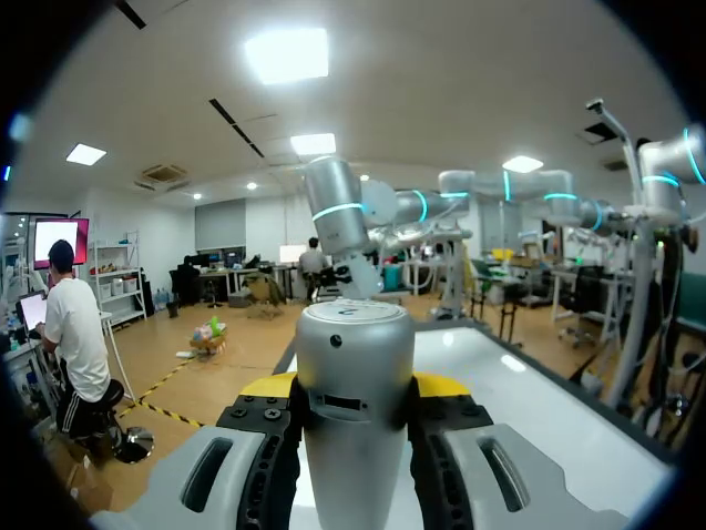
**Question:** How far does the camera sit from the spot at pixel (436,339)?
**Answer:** approximately 685 millimeters

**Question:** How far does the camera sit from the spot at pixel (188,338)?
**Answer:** approximately 2519 millimeters

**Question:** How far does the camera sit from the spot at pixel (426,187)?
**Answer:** approximately 5095 millimeters

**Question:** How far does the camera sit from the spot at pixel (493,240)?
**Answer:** approximately 4460 millimeters

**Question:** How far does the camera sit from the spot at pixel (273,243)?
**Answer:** approximately 5058 millimeters

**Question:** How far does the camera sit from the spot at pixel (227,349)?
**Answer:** approximately 2329 millimeters

